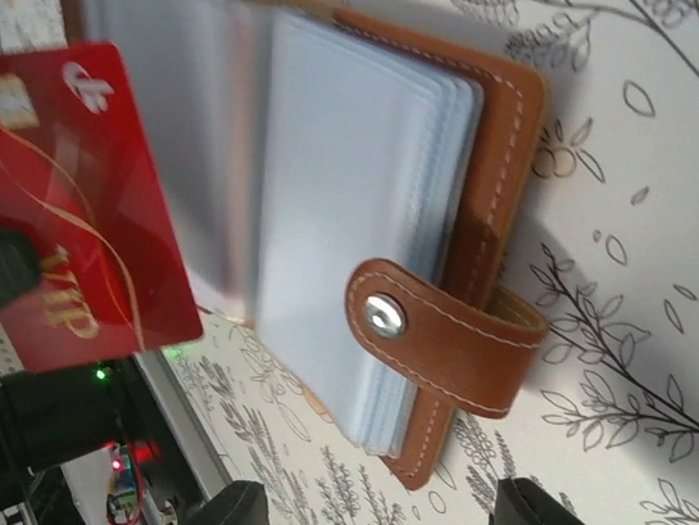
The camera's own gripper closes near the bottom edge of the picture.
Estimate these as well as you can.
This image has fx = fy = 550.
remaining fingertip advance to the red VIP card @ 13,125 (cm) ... 6
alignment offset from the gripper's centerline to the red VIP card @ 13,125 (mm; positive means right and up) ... [-89, 56]
